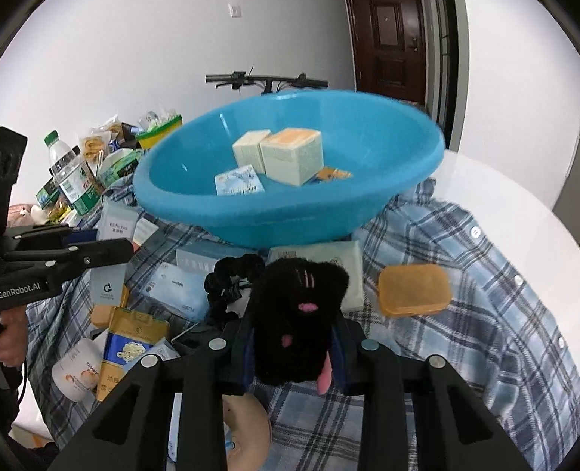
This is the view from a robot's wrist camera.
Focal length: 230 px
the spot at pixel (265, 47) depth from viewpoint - 45.6 in.
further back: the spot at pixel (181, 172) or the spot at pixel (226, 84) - The spot at pixel (226, 84).
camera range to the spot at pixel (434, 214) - 8.7 in.
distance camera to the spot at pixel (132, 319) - 5.8 in.
